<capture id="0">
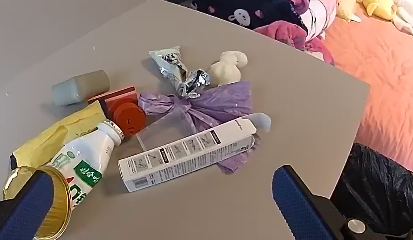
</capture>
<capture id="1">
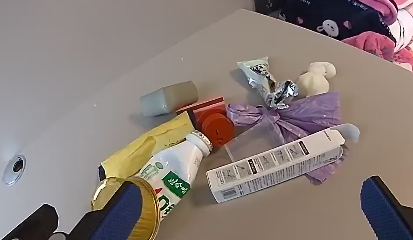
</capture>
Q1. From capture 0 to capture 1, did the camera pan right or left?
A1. left

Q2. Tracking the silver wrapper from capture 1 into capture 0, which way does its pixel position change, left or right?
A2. left

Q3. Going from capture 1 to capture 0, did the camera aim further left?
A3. no

